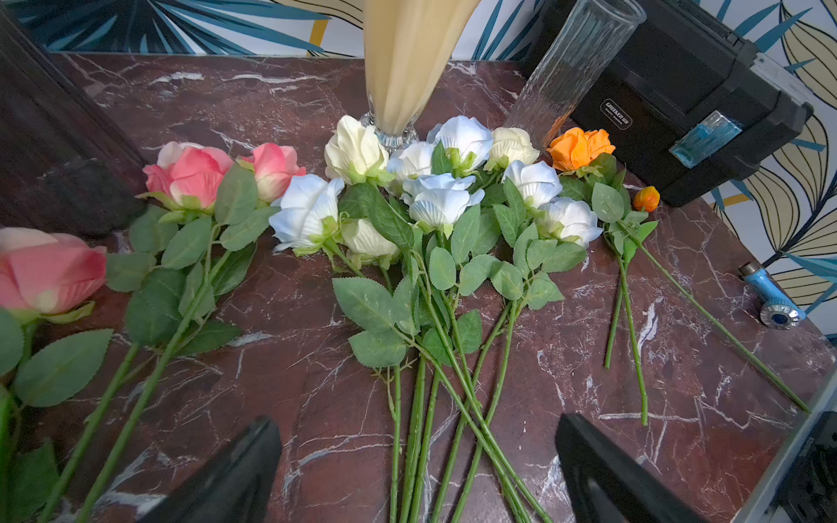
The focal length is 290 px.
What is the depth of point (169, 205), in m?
0.263
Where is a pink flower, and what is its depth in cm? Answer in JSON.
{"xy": [190, 169], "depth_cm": 25.9}
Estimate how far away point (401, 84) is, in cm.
30.2
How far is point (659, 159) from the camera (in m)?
0.513
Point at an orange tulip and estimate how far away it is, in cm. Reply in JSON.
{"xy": [573, 149], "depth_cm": 45.1}
